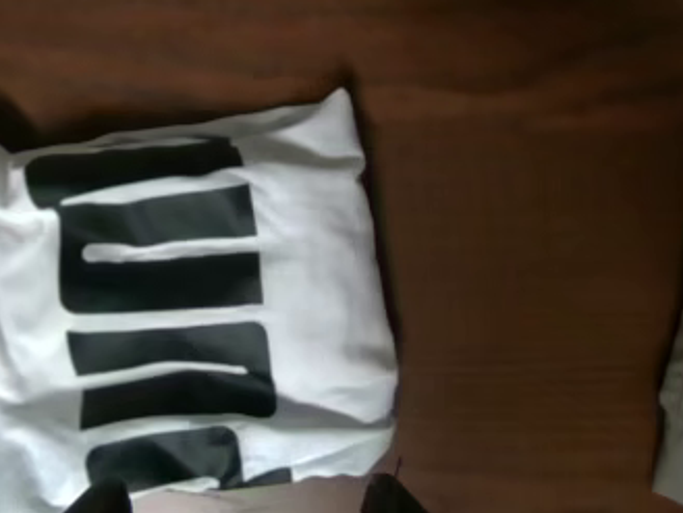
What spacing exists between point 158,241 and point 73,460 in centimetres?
9.8

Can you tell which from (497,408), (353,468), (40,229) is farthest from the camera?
(497,408)

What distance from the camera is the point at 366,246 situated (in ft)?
0.961

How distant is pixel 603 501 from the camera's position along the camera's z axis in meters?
0.339

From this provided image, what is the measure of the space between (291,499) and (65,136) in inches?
7.90

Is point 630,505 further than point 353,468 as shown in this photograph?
Yes

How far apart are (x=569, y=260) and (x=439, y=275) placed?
0.060 m

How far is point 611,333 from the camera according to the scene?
0.331 m

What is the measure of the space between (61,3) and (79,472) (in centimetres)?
20.3

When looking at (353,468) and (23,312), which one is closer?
(23,312)

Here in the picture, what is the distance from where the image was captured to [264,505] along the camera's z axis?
1.048ft

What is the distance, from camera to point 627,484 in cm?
34.0

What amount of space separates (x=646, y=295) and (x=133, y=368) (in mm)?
235

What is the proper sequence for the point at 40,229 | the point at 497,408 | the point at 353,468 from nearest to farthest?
the point at 40,229, the point at 353,468, the point at 497,408

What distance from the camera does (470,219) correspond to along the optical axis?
1.040ft

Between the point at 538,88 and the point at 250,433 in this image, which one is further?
the point at 538,88

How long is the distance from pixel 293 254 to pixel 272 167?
37 mm

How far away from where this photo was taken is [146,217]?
0.265 meters

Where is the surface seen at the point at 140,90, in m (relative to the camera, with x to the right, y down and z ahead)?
(-0.090, -0.074, 0.292)

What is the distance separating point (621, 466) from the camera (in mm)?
338

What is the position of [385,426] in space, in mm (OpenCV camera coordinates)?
(18, 75, 299)

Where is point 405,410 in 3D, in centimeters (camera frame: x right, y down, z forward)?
(2.9, 7.3, 32.3)

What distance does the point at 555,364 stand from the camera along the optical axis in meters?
0.329
